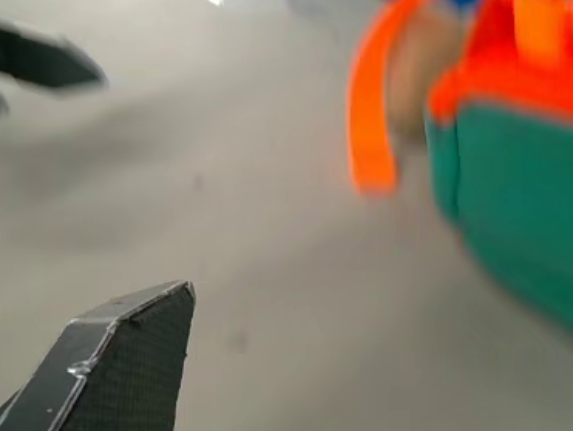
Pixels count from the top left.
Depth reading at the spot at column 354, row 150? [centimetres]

32.2 centimetres

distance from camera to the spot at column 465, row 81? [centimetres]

23.7 centimetres

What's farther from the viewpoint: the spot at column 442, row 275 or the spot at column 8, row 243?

The spot at column 8, row 243

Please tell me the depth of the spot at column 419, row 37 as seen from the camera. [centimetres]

31.6 centimetres

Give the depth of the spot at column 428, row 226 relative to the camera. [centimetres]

28.6 centimetres

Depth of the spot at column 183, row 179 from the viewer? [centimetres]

33.8 centimetres

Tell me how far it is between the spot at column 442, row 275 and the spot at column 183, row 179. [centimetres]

15.2 centimetres

